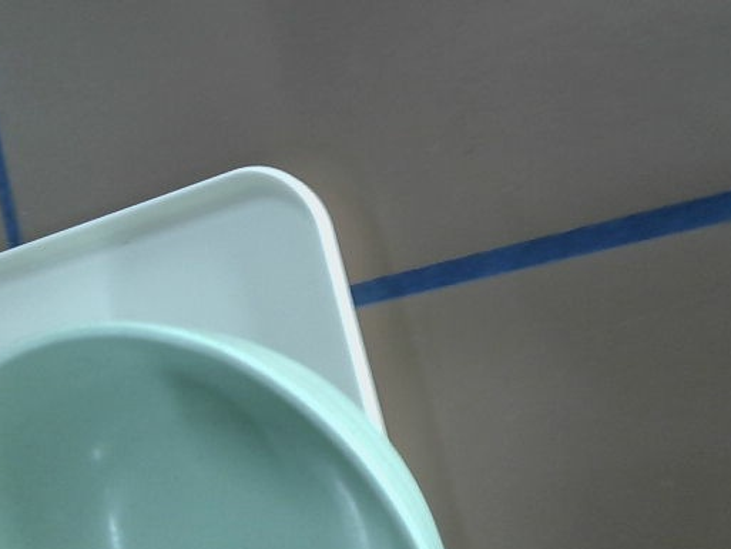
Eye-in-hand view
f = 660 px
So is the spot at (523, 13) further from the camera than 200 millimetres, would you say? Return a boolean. true
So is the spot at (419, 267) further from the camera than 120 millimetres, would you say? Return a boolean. true
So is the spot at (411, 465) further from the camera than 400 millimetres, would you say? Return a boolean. false
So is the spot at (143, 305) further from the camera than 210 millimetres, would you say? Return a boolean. true
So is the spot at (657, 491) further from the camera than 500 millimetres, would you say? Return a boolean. false
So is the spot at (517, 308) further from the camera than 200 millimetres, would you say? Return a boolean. true
